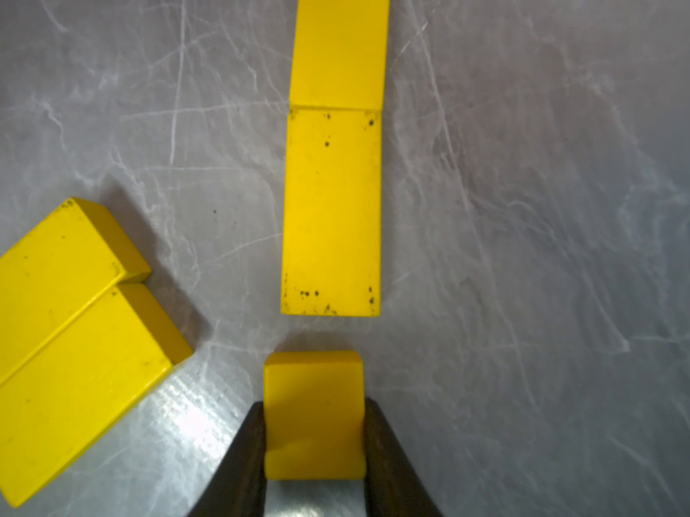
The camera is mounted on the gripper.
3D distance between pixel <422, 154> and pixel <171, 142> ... 9 centimetres.
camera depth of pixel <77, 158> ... 10 centimetres.
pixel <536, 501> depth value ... 10 centimetres.
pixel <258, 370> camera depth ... 10 centimetres.
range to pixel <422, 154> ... 11 centimetres.
